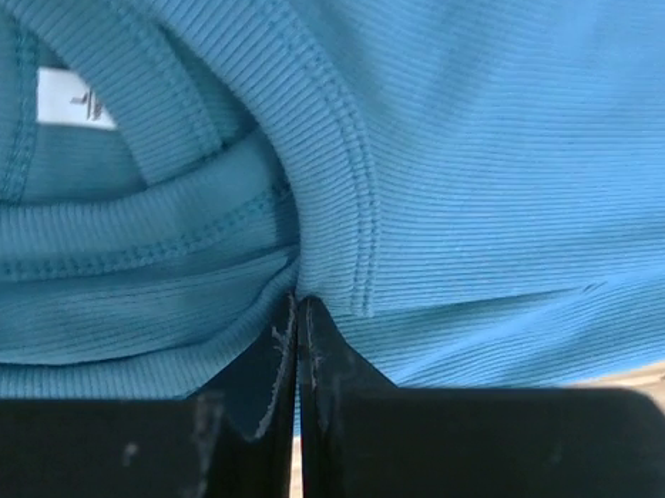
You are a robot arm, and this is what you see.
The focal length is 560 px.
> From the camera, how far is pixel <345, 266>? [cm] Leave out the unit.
13.6
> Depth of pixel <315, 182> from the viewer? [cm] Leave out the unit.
12.6
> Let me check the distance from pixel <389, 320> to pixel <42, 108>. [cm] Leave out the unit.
9.8
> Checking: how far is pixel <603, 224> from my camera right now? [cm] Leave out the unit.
16.5
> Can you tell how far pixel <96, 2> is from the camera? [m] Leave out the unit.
0.108
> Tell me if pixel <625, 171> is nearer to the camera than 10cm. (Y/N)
N
